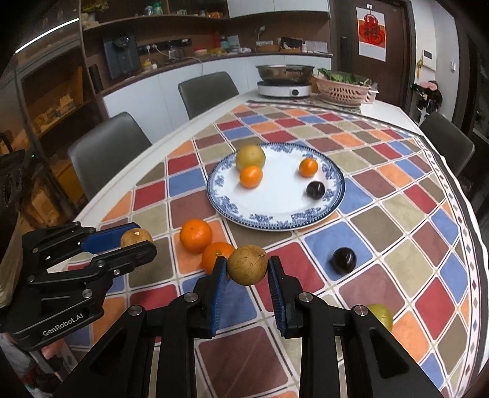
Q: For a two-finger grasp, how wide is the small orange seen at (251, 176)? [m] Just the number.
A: 0.03
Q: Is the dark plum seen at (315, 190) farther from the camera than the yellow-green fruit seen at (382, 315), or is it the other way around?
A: dark plum
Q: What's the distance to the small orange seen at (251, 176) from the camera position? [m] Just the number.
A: 0.27
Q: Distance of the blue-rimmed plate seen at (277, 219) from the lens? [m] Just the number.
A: 0.23
